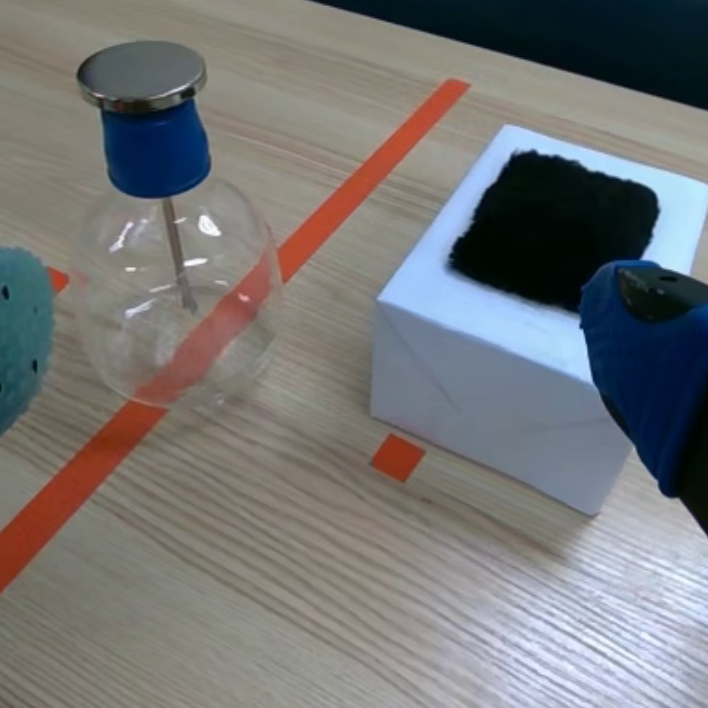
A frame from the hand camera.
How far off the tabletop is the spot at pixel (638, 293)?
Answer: around 8.6 inches
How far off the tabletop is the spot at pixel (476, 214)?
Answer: around 3.2 inches
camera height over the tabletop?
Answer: around 11.4 inches
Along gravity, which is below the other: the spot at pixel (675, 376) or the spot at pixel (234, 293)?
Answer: the spot at pixel (234, 293)
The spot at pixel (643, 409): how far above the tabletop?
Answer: around 8.1 inches
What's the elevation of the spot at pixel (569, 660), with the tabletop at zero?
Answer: around 0.0 inches
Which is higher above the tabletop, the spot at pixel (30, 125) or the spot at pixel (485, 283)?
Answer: the spot at pixel (485, 283)
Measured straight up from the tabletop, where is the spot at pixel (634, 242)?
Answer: around 3.3 inches
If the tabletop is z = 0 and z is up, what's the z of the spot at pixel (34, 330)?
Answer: around 8.1 inches
